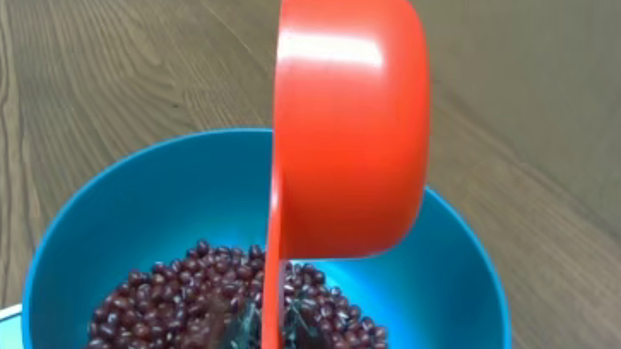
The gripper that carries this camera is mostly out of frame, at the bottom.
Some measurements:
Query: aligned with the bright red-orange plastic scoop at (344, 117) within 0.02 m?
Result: No
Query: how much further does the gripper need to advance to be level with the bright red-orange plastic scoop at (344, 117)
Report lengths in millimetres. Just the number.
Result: 15
